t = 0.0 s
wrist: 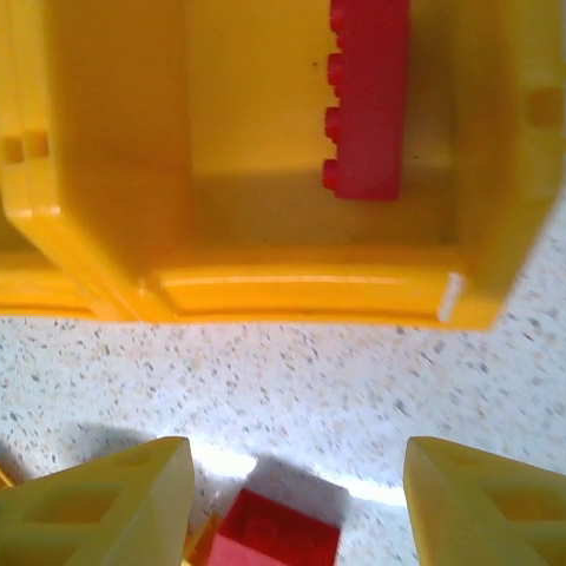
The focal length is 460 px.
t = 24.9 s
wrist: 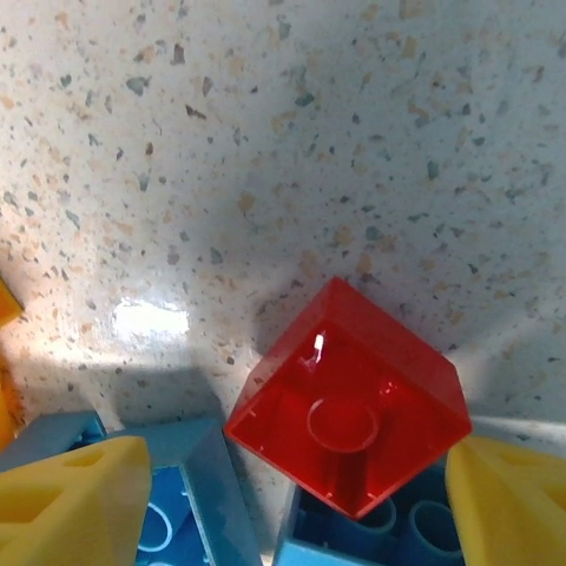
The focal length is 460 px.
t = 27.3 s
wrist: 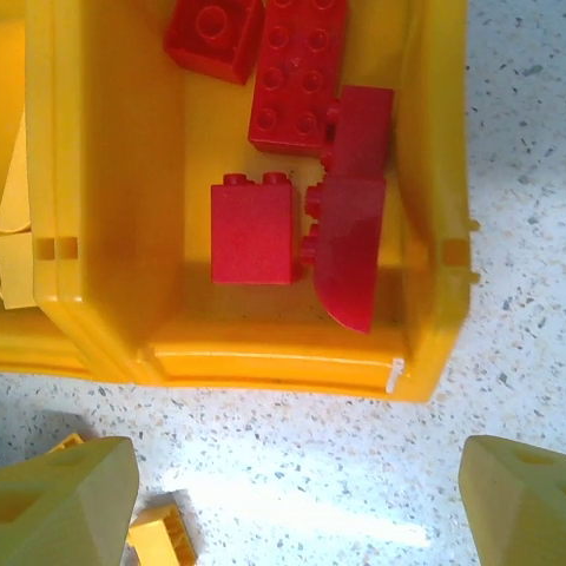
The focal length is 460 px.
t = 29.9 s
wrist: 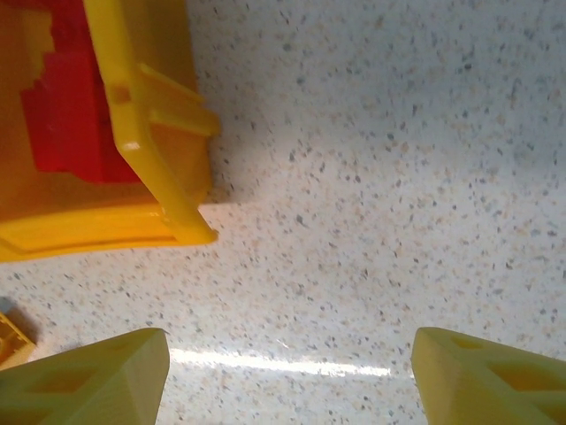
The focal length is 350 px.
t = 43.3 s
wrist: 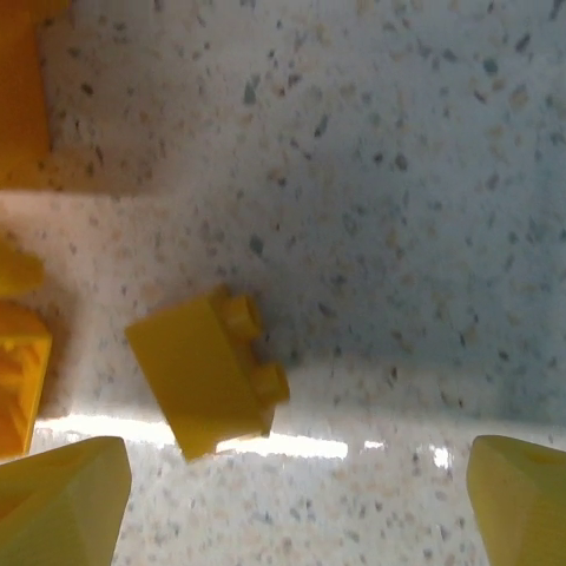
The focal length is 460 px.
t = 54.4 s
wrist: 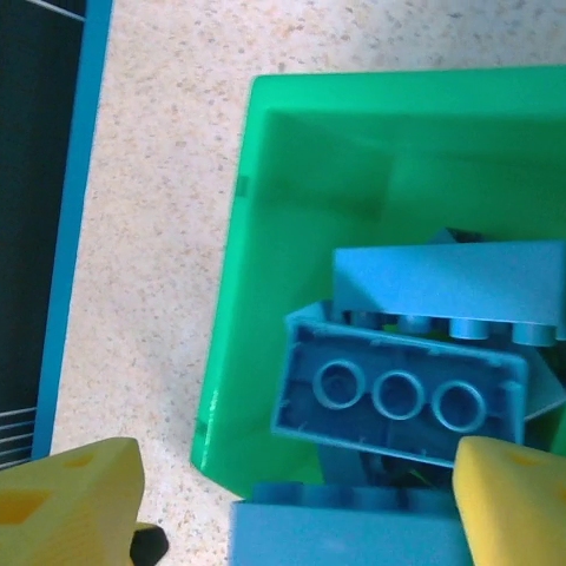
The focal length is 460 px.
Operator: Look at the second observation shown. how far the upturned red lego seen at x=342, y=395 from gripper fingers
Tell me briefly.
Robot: Something like 1.8 cm.
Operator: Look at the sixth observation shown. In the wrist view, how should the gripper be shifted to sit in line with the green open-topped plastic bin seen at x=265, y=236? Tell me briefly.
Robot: About 1.0 cm to the left and 2.0 cm up.
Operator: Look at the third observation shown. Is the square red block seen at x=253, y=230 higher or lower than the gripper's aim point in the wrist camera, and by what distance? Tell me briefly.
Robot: 1.4 cm up.
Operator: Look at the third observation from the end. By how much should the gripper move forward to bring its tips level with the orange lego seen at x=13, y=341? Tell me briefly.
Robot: 9.0 cm or so.
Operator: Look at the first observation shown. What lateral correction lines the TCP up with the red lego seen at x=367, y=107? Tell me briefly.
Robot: I'd say 2.1 cm to the right.
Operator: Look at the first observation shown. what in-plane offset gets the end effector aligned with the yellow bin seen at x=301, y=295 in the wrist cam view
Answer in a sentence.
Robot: The move is 0.2 cm to the right and 0.6 cm up.
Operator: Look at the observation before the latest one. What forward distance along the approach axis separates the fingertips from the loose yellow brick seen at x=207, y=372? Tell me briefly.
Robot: Around 0.7 cm forward.
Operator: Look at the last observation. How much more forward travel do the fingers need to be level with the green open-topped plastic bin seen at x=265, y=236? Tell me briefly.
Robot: 7.7 cm more.
